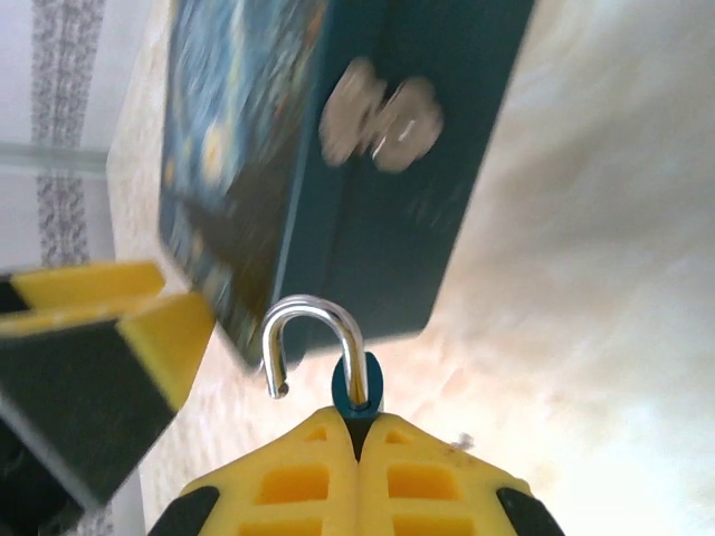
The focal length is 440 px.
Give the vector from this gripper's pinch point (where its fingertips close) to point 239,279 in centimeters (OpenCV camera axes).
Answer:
(-4.0, -3.3, 5.2)

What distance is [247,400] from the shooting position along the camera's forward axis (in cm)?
33.1

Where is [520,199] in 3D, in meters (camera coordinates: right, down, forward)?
(0.054, -0.024, 0.146)

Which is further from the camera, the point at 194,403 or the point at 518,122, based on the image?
the point at 194,403

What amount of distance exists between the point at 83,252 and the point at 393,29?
0.836m

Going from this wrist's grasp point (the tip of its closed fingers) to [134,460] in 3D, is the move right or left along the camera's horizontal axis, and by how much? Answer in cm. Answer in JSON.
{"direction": "left", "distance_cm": 6.7}

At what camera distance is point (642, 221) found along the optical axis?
0.117 meters

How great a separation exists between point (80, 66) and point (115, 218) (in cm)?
23.2

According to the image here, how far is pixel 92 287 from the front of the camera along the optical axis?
0.705 feet

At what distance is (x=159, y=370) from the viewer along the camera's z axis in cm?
13.3

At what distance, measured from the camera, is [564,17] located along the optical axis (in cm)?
13.1

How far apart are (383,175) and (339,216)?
0.018 m

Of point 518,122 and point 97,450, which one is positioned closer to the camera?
point 97,450

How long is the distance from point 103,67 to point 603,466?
0.745m

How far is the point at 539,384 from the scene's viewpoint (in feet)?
0.470

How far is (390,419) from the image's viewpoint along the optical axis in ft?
0.287

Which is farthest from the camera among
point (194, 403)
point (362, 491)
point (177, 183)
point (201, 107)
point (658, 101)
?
point (194, 403)

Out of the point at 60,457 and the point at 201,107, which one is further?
the point at 201,107

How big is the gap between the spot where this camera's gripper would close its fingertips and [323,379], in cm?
15.7

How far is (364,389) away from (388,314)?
0.069 metres

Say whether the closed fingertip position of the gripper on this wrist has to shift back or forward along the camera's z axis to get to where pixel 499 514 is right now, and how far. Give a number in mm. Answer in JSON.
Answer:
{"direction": "back", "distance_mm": 36}

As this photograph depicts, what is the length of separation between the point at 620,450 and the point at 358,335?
0.300 feet

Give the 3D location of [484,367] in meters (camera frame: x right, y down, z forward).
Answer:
(0.046, 0.035, 0.160)

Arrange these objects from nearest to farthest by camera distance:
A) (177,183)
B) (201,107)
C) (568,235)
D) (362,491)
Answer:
(362,491), (568,235), (201,107), (177,183)

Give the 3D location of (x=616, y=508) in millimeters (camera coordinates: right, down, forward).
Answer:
(75, 68, 126)

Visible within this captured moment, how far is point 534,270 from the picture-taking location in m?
0.143

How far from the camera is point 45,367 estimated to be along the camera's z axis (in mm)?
114
